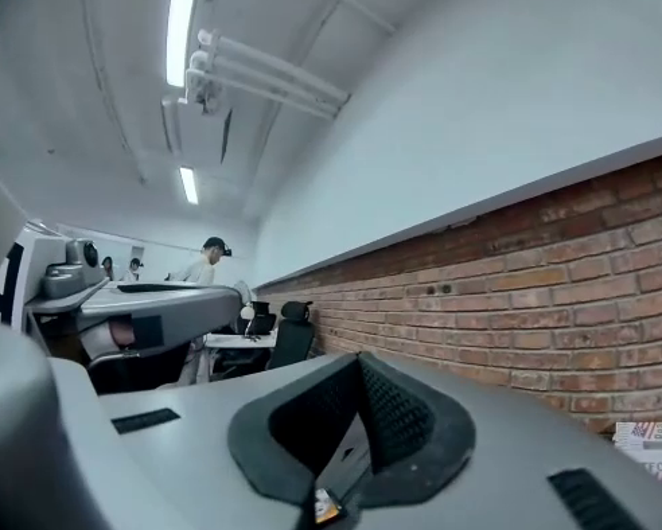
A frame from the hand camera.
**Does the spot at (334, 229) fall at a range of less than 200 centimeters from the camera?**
yes

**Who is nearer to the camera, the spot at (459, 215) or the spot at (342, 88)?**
the spot at (459, 215)

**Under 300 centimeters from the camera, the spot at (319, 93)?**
yes

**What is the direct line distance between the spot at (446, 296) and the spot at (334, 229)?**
approximately 75.8 centimeters

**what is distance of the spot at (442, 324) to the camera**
approximately 65.4 centimeters

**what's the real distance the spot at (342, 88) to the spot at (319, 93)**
approximately 33.7 centimeters

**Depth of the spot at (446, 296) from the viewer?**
approximately 65.6 centimeters

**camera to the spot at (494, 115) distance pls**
approximately 39.7 centimeters

